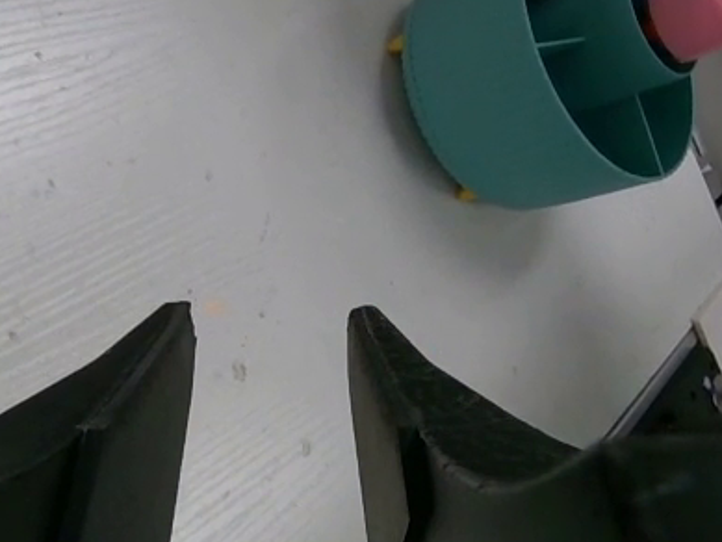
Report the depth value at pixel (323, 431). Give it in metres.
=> 0.327 m
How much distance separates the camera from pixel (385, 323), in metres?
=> 0.131 m
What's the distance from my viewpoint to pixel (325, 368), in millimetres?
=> 333 mm
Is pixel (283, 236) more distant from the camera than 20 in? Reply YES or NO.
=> NO
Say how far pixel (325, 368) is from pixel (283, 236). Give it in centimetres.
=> 6.3 cm
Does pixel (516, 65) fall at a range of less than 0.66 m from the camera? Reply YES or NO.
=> YES
